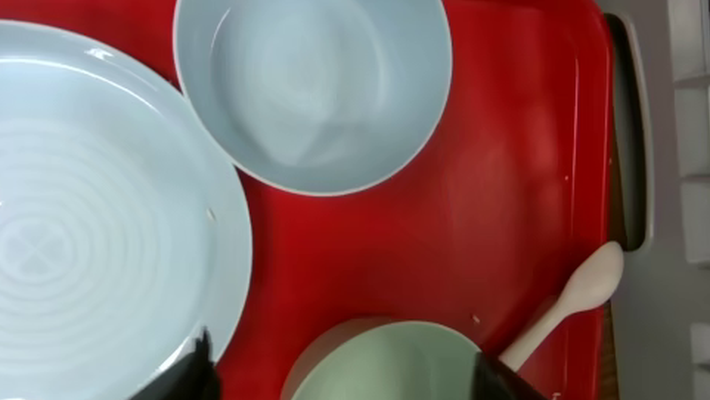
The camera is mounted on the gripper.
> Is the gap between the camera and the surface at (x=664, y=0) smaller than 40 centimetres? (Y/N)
Y.
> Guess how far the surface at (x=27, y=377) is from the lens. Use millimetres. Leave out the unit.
211
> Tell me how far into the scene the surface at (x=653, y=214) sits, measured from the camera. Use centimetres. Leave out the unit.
28.8
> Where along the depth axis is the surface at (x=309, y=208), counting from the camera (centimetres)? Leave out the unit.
25.1
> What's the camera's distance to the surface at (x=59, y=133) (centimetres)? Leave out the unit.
20.8
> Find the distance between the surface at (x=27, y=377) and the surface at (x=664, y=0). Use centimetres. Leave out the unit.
36.5
